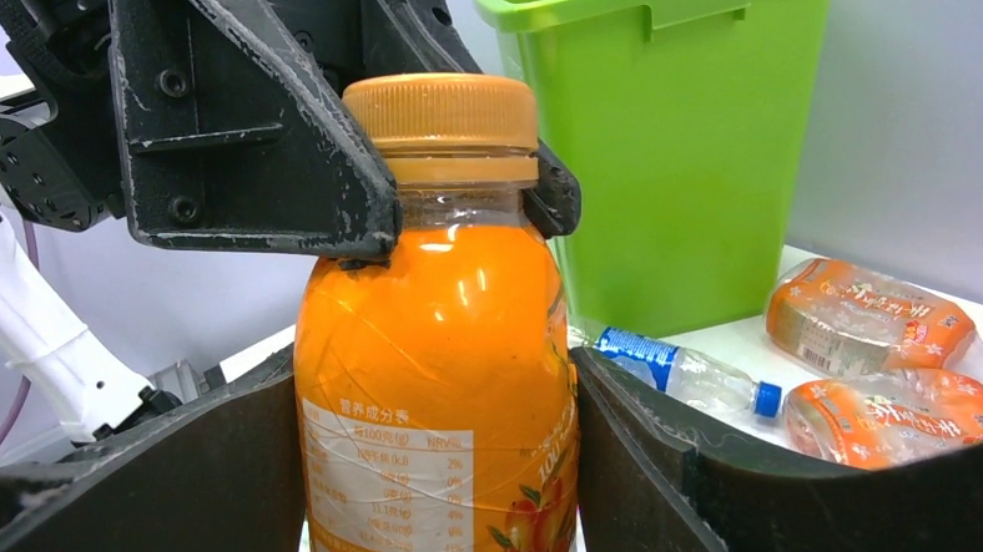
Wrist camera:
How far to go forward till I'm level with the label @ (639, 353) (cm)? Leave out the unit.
21.1
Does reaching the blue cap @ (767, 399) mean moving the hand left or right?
right
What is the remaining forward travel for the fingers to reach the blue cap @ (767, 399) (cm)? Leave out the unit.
15.1
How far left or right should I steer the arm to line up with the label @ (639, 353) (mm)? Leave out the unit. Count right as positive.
185
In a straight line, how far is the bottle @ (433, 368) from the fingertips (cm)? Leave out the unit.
6.1
